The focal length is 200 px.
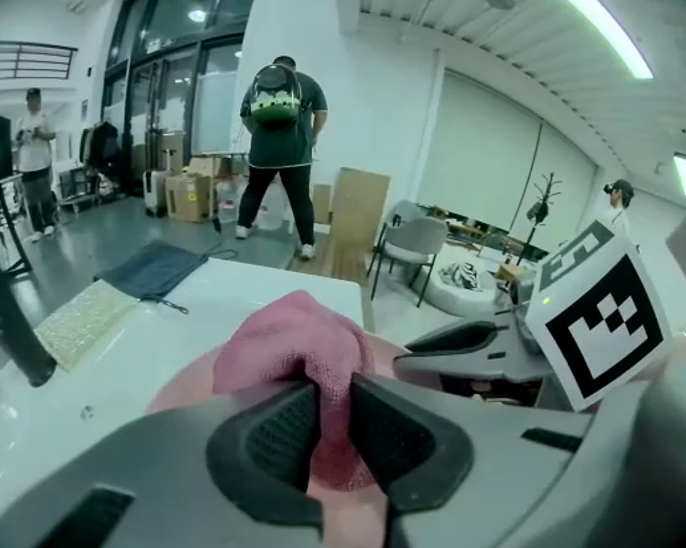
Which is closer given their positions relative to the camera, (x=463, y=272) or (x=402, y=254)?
(x=402, y=254)

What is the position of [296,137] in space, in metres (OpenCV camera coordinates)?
(-0.299, -0.913, 1.178)

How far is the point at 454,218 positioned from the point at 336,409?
3.01m

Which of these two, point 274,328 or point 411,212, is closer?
point 274,328

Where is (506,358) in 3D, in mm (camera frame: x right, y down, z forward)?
(114, 58, 114)

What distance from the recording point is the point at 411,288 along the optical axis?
79.66 inches

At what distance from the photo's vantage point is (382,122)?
6.506 feet

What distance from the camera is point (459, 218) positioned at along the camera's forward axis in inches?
100.88

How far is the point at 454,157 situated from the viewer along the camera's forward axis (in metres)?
2.20

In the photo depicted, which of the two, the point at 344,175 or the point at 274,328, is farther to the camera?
the point at 344,175

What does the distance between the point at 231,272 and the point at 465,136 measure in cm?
303.7

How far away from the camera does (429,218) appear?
1.28m

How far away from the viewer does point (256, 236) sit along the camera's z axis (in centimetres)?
173.3

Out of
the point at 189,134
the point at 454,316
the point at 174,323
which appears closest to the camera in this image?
the point at 174,323

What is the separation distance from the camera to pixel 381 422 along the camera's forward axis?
0.07 meters

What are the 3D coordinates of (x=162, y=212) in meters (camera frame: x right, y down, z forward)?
(-2.013, -0.702, 1.742)

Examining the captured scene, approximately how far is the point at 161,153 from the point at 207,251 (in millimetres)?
2486

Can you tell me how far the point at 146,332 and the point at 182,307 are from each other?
0.06 meters

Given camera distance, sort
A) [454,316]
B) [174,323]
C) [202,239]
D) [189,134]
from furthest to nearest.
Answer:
[189,134] > [454,316] > [202,239] > [174,323]

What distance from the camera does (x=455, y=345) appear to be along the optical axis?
0.17 m

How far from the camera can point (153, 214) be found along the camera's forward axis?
5.607 ft

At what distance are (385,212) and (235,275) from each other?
94.48 inches

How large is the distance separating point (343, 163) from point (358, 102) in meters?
0.73
